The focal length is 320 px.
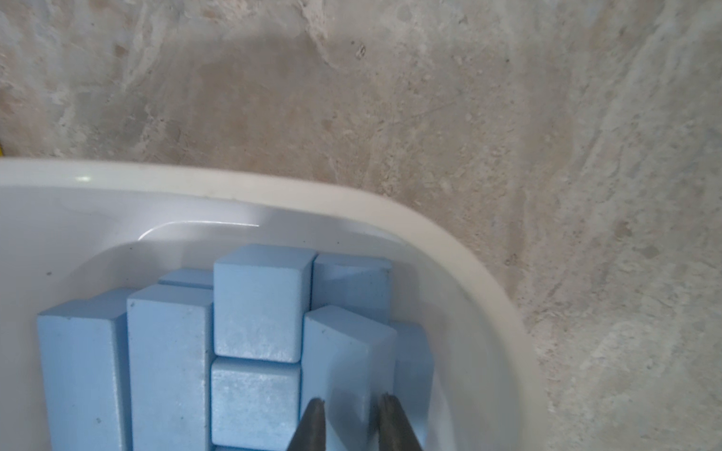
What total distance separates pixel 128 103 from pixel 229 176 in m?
0.102

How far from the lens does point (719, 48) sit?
0.388ft

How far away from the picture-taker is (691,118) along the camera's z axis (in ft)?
0.399

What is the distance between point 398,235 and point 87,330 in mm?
118

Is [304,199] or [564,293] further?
[564,293]

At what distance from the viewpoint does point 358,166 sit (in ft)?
0.424

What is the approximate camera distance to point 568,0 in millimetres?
119

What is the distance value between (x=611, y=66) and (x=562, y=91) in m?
0.018

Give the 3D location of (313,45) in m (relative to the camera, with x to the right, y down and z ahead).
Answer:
(-0.019, -0.065, 0.124)

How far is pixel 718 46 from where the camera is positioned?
0.118 m

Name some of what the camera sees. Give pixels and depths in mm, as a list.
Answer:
- tilted block (343, 345): 95 mm

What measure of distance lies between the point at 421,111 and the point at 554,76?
5.0 cm

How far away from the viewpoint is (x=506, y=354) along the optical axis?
68mm

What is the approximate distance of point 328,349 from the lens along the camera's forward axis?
0.325 ft

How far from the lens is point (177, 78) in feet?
0.421

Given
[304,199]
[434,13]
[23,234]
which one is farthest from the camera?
[434,13]

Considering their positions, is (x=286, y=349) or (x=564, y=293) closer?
(x=286, y=349)

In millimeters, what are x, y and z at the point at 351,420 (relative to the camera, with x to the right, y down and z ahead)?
(-3, 53, 92)
